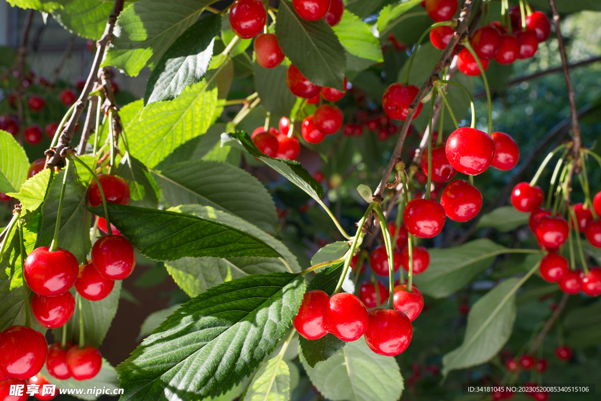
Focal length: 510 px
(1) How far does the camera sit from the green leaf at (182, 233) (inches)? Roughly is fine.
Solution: 8 in.
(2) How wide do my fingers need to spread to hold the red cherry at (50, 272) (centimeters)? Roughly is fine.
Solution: 2 cm.
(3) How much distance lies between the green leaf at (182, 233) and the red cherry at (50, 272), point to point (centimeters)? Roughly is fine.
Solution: 5 cm.
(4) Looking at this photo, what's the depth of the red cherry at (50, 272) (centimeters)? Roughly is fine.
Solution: 18 cm.
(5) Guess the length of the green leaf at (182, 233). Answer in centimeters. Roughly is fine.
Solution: 7 cm.
